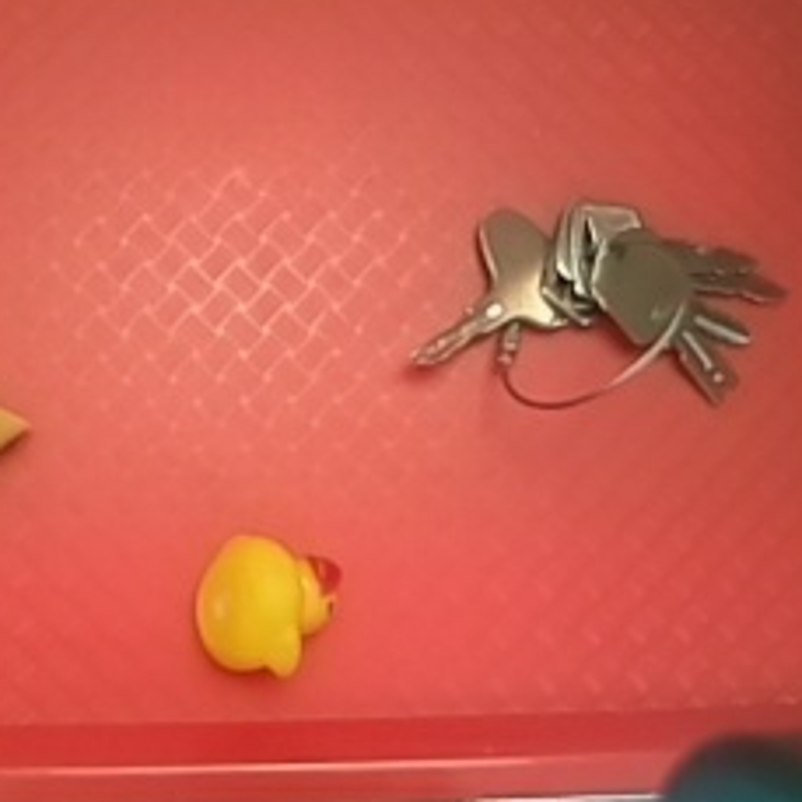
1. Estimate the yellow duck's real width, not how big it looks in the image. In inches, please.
1.1 inches
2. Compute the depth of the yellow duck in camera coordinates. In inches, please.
10.3 inches
